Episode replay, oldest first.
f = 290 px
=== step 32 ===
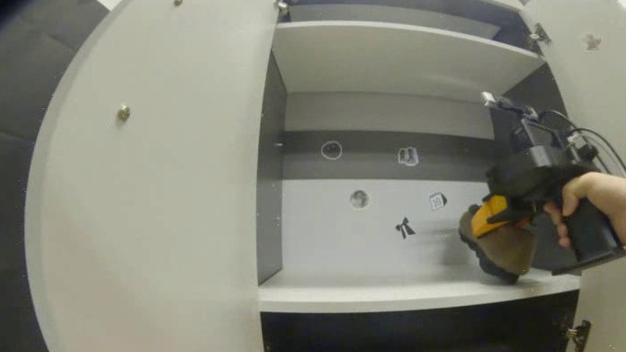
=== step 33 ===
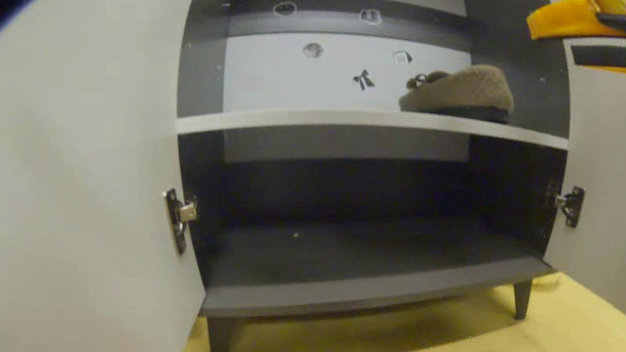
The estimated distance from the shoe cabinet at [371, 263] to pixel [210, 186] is 9.7 in.
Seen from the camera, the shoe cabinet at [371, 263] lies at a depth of 13.1 in.
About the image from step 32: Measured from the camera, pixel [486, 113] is 24.4 in away.
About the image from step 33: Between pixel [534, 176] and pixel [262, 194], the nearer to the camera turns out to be pixel [534, 176].
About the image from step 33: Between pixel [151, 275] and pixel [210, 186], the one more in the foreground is pixel [151, 275].
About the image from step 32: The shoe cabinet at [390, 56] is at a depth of 20.5 in.
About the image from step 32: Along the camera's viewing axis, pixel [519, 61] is 16.7 in out.
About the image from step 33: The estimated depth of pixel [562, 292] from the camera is 14.6 in.
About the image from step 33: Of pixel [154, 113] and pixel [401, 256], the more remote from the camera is pixel [401, 256].
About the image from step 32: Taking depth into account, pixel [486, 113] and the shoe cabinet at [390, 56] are 12.0 in apart.
